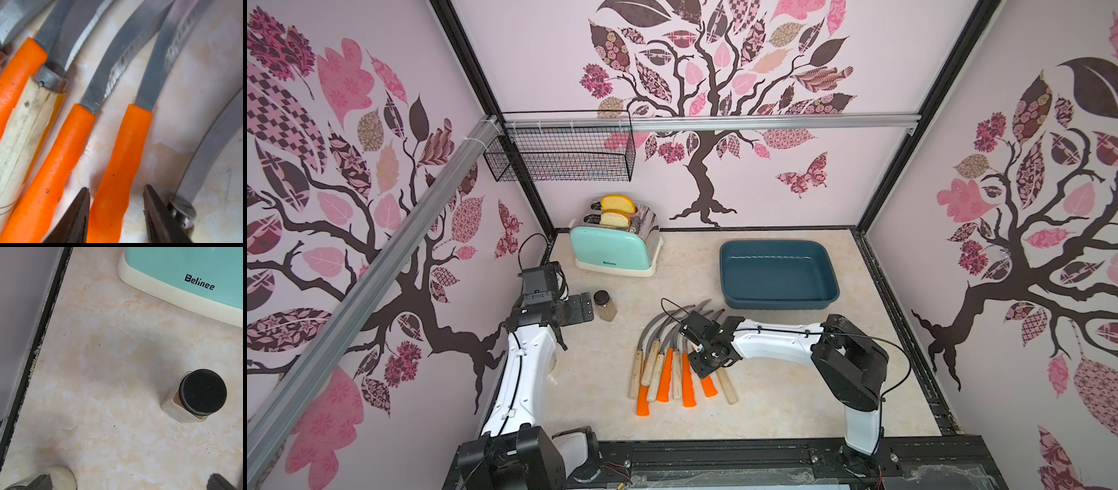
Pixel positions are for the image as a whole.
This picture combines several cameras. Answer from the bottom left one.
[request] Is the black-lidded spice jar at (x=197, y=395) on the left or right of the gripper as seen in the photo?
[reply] right
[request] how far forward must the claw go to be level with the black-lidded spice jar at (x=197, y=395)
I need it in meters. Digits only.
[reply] 0.078
